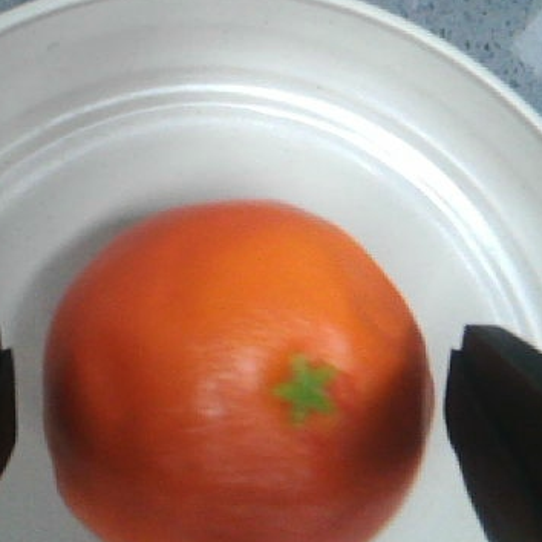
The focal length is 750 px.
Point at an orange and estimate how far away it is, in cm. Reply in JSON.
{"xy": [235, 395], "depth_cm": 11.1}
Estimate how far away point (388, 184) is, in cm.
19.5
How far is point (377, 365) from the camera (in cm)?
11.9
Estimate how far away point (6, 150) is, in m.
0.167
